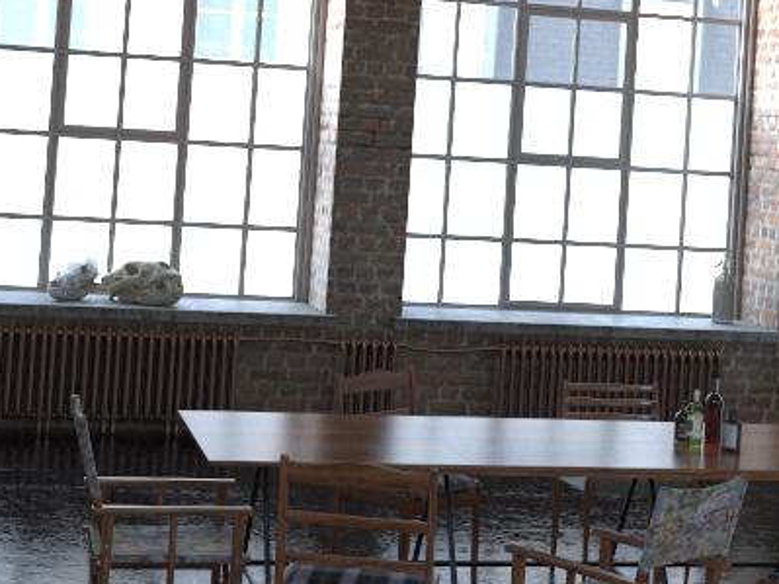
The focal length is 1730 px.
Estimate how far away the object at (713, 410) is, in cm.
755.3
